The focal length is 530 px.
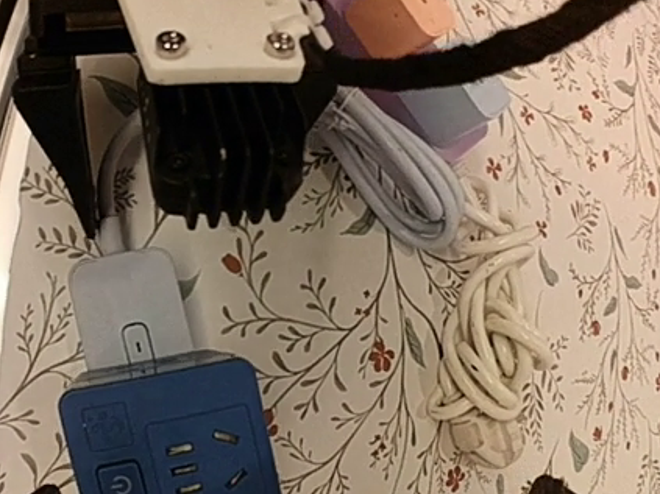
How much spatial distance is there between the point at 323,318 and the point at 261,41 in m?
0.17

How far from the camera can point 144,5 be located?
116mm

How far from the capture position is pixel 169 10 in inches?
4.59

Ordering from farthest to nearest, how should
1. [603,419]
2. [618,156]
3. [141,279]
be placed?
1. [618,156]
2. [603,419]
3. [141,279]

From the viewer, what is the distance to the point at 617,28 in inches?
18.11

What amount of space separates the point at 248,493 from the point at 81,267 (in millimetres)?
109

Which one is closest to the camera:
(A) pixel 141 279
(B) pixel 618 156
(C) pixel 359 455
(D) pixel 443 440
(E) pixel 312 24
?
(E) pixel 312 24

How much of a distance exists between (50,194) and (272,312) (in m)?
0.12

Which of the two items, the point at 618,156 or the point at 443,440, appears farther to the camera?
the point at 618,156

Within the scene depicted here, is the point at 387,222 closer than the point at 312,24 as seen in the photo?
No

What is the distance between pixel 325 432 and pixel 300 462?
0.063 ft

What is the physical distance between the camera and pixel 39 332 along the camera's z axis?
8.01 inches

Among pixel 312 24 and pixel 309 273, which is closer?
pixel 312 24

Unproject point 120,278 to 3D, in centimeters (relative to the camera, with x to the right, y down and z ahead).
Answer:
(-8.2, 1.2, 19.7)

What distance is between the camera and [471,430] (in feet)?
0.86

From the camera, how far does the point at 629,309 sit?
1.243 ft

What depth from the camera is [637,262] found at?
0.39 metres

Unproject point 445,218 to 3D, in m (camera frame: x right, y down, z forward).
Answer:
(0.057, -0.014, 0.260)

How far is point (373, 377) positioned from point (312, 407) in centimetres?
3.7

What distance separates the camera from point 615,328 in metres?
0.37

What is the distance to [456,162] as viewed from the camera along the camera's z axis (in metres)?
0.32

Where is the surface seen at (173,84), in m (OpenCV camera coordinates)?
(-0.034, -0.036, 0.111)
